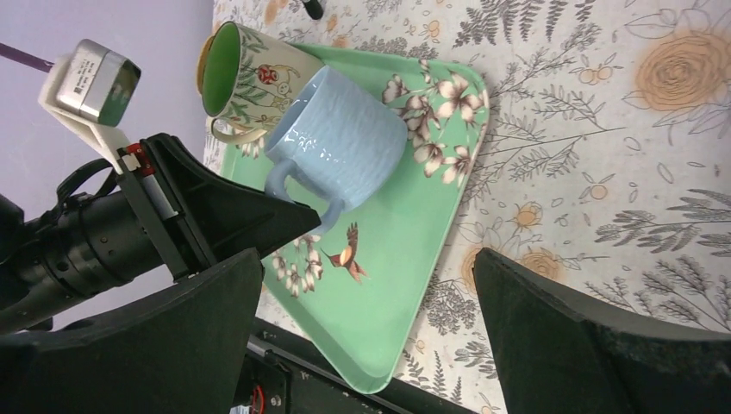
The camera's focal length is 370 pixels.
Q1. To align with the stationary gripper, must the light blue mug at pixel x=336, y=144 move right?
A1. Yes

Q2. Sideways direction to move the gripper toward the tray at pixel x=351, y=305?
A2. Left

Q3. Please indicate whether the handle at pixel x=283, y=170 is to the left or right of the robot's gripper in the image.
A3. Left

